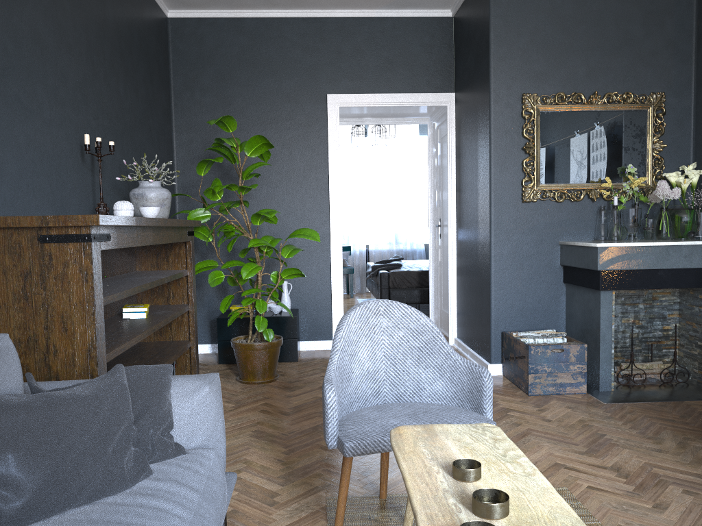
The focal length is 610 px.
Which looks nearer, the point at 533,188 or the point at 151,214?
the point at 151,214

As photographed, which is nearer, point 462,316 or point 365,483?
point 365,483

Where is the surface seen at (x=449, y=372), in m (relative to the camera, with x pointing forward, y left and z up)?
(2.37, -0.38, -0.39)

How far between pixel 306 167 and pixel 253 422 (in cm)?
264

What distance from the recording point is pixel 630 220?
13.9ft

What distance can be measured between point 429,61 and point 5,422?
15.8 feet

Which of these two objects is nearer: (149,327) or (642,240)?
(149,327)

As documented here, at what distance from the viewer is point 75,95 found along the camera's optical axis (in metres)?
3.19

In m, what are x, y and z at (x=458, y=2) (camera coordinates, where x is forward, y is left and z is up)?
(5.10, -0.91, 2.27)

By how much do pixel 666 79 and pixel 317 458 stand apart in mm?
3654

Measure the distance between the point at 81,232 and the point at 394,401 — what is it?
135 centimetres

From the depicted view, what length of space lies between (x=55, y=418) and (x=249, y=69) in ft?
14.4

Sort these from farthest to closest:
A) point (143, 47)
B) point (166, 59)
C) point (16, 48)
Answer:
point (166, 59), point (143, 47), point (16, 48)

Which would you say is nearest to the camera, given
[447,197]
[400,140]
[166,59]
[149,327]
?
[149,327]

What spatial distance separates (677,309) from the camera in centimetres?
447

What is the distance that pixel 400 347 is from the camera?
2427 millimetres

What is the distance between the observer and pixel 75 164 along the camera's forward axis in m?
3.16

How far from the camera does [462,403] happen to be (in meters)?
2.34

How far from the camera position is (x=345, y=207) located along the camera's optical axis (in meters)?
9.96

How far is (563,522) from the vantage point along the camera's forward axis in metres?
1.14

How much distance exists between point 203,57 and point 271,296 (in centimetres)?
234

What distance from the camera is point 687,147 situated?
443cm

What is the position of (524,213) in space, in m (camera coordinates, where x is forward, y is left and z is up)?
(4.40, -1.26, 0.43)
